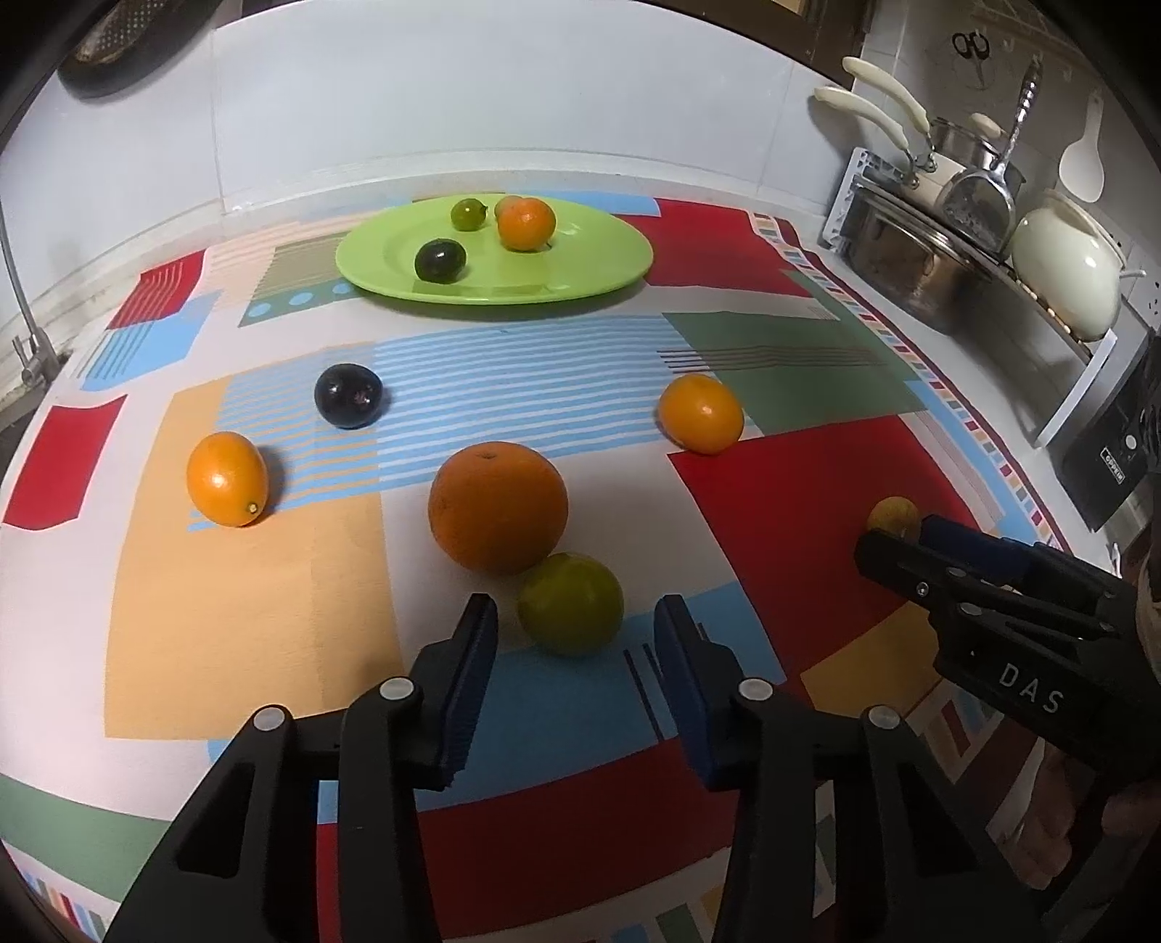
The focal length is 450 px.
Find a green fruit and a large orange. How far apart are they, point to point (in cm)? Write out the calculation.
Green fruit: pixel (570, 607), depth ≈ 11.0 cm
Large orange: pixel (498, 505), depth ≈ 11.5 cm
Gap across the image ≈ 3.2 cm
Depth gap = 11.5 - 11.0 = 0.5 cm
Straight-line distance = √(gap across the image² + depth gap²) = √(3.2² + 0.5²) = 3.2 cm
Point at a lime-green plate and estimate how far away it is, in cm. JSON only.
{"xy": [594, 253], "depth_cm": 28.2}
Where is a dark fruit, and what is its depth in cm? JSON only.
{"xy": [348, 391], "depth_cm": 15.2}
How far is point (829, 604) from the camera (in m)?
0.144
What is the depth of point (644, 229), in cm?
35.3
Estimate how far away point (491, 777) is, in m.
0.098
